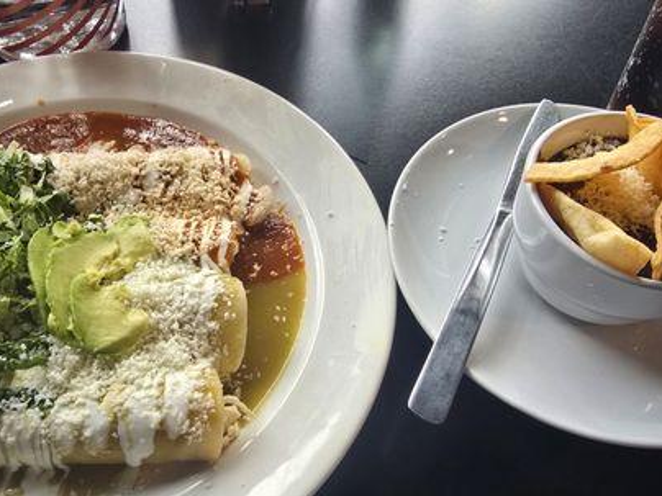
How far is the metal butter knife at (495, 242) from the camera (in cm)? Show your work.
Edges: (557, 105), (422, 419)
Actual size across the view ≈ 14.7 cm
Size in pixels = √((557 - 422)² + (419 - 105)²) = 342 px
Focal length ≈ 670 px
Depth = focal length · actual size / size in pixels = 670 · 14.7 / 342 = 28.8 cm
